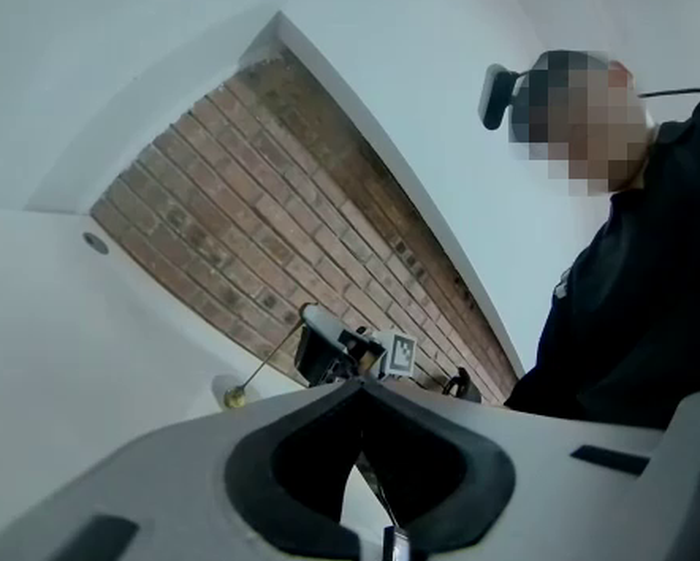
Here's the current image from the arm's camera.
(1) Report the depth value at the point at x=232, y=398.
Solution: 0.476 meters
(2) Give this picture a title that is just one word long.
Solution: Gripper
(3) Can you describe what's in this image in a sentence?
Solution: A wide-angle view past the dark jaws of a gripper shows a brick-patterned surface between pale walls, some equipment with a square black-and-white marker, and a person in dark clothing with a device strapped to their head.
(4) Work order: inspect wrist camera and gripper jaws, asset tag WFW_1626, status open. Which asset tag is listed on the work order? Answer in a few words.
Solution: WFW_1626
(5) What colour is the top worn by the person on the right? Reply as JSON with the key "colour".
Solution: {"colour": "black"}
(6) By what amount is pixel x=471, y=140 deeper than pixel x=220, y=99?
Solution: 0.189 meters
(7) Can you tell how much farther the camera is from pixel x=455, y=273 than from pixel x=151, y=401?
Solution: 0.630 meters
